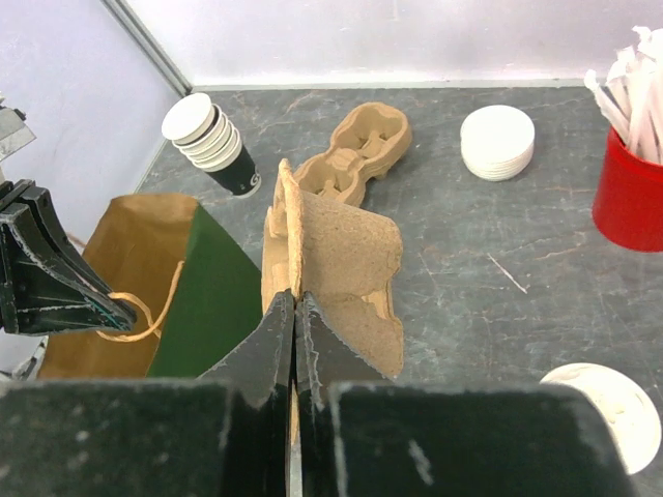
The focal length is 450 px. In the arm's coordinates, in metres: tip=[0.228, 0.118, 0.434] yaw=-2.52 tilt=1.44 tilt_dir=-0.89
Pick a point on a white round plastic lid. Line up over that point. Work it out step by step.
White round plastic lid: at (614, 393)
Where the gripper would land: (455, 452)
Gap right in the picture ≈ 0.144 m
Gap up in the picture ≈ 0.024 m
Picture right, in the arm's axes = (cos(yaw), sin(yaw)) = (cos(-2.52), sin(-2.52)) = (-0.813, -0.582)
Picture up, in the arm's axes = (-sin(yaw), cos(yaw)) = (0.582, -0.813)
Move = gap right × picture right + gap up × picture up = 0.144 × (-0.813, -0.582) + 0.024 × (0.582, -0.813) = (-0.103, -0.103) m
Target = tip + move = (0.228, 0.118) + (-0.103, -0.103) = (0.125, 0.015) m
Length of the move = √((-0.103)² + (-0.103)²) = 0.146 m
Lined up before moving (within 0.02 m)? 0.146 ≥ 0.02, so no
